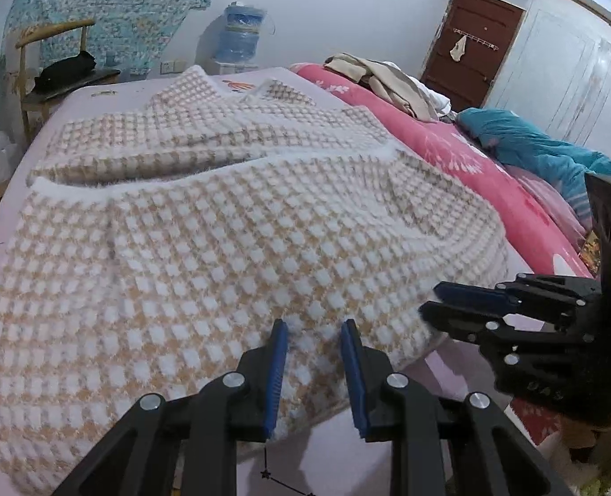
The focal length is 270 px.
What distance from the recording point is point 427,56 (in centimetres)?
232.0

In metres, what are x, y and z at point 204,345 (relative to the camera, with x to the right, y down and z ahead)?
(-0.044, 0.042, 0.107)

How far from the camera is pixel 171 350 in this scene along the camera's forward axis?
100 mm

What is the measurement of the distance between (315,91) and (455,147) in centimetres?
32.4

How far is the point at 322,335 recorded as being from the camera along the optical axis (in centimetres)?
12.5

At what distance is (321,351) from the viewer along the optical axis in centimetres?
12.2

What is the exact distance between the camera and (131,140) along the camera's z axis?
0.198 meters

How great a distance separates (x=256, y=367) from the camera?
3.35 inches

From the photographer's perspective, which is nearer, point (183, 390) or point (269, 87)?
point (183, 390)

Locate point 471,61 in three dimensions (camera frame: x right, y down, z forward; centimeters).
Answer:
(168.8, -197.0, 193.7)

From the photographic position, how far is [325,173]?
8.12 inches

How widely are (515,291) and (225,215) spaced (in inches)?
7.32

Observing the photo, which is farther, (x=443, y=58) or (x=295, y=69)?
(x=443, y=58)

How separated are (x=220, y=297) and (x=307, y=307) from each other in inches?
1.68

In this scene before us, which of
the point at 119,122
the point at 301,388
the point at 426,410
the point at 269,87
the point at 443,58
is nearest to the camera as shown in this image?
the point at 426,410

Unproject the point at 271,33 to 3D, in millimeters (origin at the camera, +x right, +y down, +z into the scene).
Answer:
(-258, -1584, 1541)

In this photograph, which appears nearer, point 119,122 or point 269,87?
point 119,122

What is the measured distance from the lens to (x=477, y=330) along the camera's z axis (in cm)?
12.7

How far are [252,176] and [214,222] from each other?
4.3 centimetres

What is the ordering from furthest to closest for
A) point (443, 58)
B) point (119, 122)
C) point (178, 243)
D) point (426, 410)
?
point (443, 58) → point (119, 122) → point (178, 243) → point (426, 410)

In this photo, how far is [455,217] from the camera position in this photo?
0.235m

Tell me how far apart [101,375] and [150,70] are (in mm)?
1910

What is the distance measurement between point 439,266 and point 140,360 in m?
0.190
